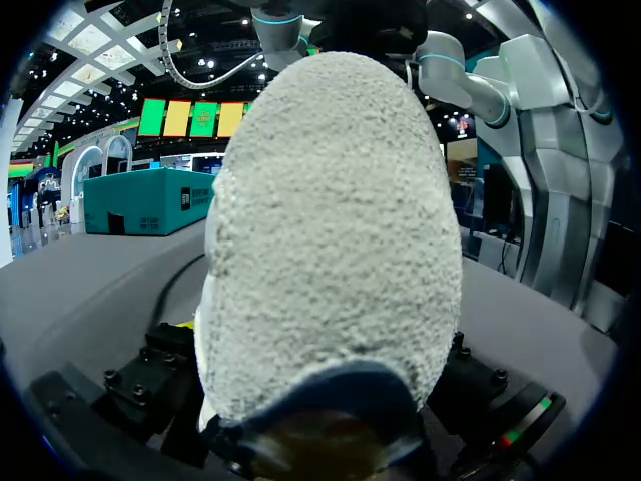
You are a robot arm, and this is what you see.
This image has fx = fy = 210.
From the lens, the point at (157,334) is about 63mm away.
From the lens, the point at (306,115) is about 57mm away.
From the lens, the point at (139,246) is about 292mm away.
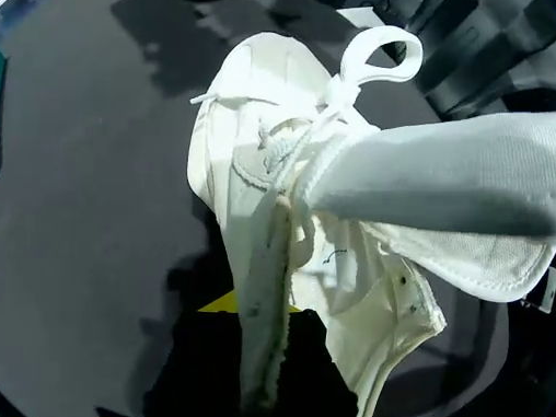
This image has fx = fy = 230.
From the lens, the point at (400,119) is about 271mm away.
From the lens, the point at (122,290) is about 173mm away.
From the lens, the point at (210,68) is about 227mm away.
